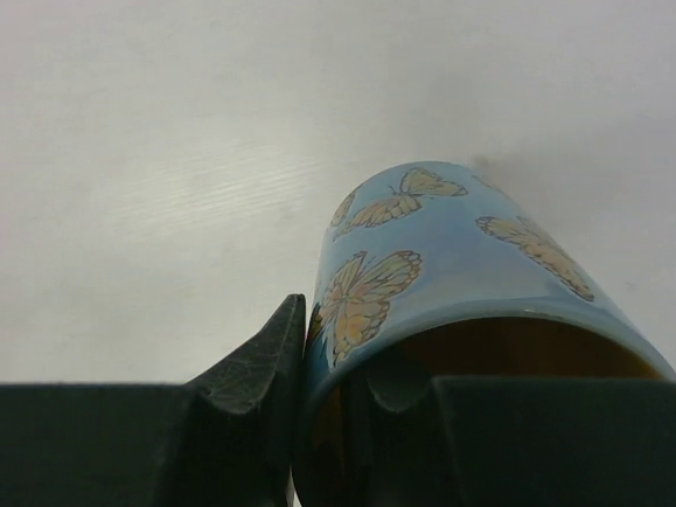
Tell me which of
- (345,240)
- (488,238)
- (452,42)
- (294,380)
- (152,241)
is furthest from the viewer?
(152,241)

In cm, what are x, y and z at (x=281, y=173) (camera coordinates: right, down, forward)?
(-4.2, -5.9, 33.9)

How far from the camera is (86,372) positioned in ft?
1.215

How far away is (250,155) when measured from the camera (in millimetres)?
338

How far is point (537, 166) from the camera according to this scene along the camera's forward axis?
32.9 centimetres

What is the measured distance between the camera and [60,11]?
33.0 cm

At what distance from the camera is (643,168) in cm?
32.6

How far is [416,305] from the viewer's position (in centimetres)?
9.2

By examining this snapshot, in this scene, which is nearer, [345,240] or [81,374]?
[345,240]

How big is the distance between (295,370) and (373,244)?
4.2cm

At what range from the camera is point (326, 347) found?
99 millimetres

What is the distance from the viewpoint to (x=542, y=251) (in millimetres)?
108

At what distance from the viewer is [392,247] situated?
0.380 ft

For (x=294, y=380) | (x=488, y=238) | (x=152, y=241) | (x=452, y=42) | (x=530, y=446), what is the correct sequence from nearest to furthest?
1. (x=530, y=446)
2. (x=294, y=380)
3. (x=488, y=238)
4. (x=452, y=42)
5. (x=152, y=241)

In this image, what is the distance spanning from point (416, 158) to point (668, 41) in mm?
187

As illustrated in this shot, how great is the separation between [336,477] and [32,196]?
355 millimetres

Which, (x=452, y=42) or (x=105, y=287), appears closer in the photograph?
(x=452, y=42)

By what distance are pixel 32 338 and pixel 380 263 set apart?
14.64 inches

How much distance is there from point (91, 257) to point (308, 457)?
31.9cm

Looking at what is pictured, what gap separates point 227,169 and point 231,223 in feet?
0.132

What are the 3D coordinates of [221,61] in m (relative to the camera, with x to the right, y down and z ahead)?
(-0.085, -0.140, 0.329)

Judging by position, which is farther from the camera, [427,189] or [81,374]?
[81,374]

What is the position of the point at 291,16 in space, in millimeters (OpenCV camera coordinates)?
(-33, -168, 323)
